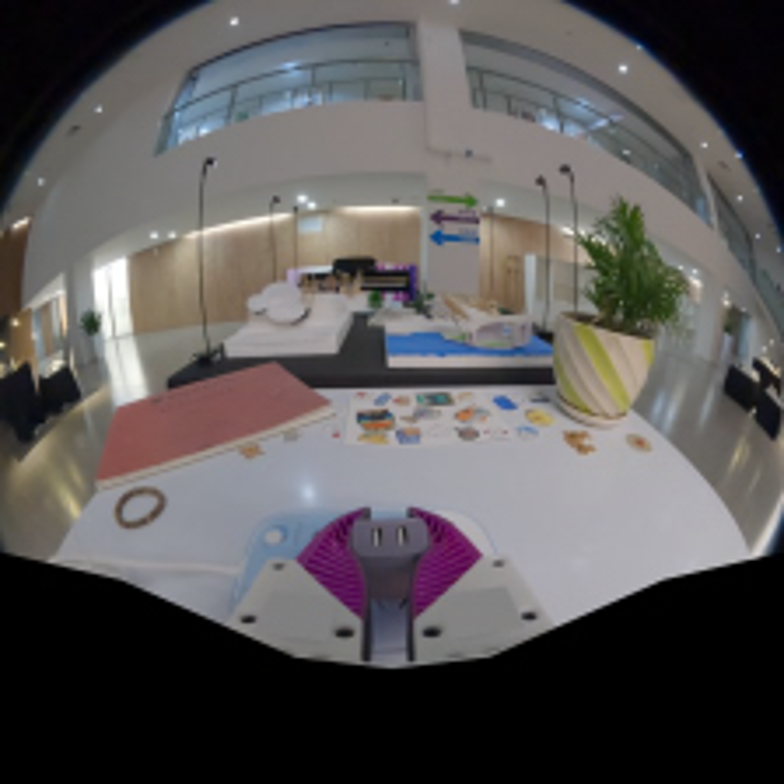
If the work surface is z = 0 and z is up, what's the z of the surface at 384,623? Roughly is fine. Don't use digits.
Three centimetres
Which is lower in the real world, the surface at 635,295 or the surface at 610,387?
The surface at 610,387
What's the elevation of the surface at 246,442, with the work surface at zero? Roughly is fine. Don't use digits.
Zero centimetres
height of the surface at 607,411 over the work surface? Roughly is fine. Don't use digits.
Four centimetres
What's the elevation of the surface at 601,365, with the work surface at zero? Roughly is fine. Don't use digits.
Eleven centimetres
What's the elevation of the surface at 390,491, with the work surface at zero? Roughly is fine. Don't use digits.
Zero centimetres
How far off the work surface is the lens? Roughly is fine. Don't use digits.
Twenty-one centimetres
